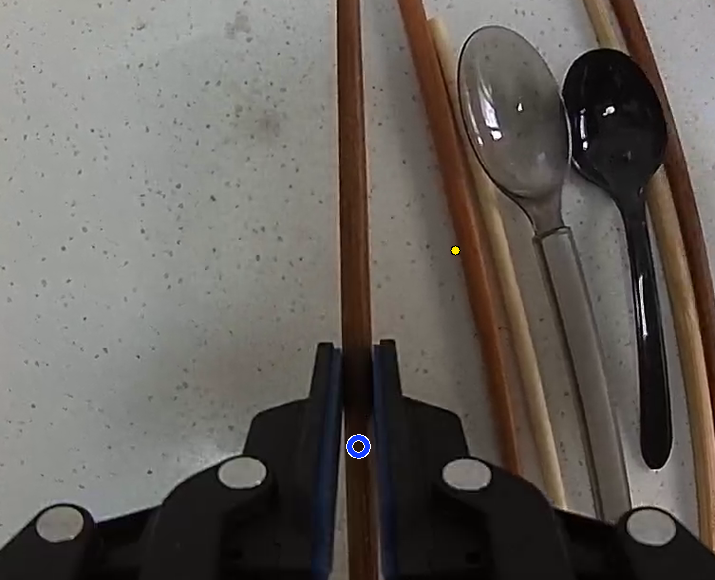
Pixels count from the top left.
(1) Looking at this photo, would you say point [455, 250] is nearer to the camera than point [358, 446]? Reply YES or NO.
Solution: NO
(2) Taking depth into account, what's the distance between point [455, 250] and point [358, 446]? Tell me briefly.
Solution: Around 0.066 m, point to point.
